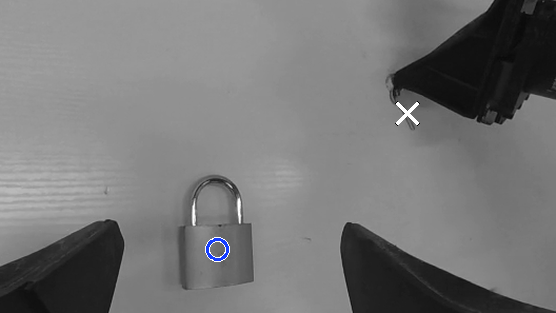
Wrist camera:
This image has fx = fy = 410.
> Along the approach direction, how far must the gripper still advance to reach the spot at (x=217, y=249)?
Approximately 5.2 centimetres.
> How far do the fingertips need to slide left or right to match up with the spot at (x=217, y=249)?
1.2 centimetres left.
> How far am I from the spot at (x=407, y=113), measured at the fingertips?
Approximately 28.7 centimetres.
